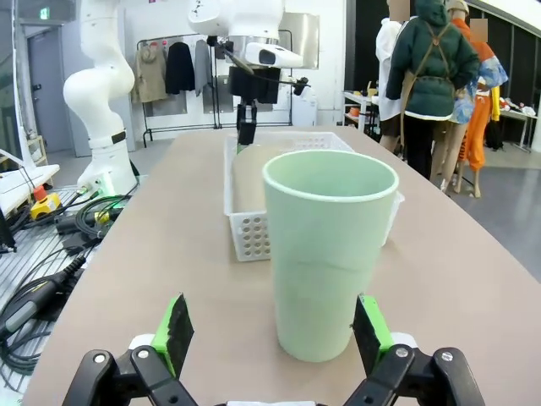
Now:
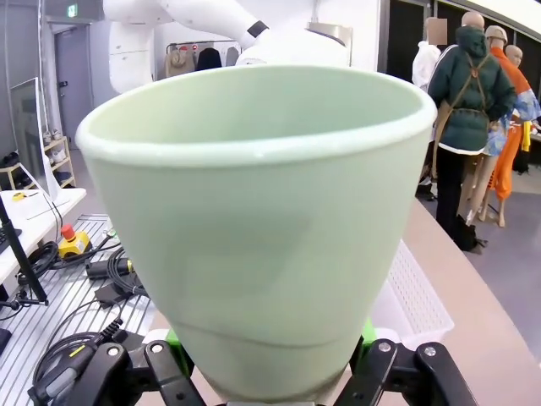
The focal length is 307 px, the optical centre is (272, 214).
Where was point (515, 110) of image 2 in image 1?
[480, 77]
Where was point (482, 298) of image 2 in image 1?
[445, 205]
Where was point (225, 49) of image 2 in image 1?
[194, 42]
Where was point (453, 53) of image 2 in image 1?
[413, 24]
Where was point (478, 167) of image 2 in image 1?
[448, 136]
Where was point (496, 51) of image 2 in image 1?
[458, 22]
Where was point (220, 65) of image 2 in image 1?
[189, 57]
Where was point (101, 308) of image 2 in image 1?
[68, 256]
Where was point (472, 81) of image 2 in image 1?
[433, 49]
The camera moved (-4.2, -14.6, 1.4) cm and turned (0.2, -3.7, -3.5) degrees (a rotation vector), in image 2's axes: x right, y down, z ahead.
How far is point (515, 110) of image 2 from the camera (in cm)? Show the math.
Same point in image 1: (480, 77)
Lens distortion: too large to triangulate
Depth: about 151.3 cm
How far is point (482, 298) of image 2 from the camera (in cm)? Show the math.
Same point in image 1: (445, 205)
Lens distortion: too large to triangulate
Depth: about 44.9 cm
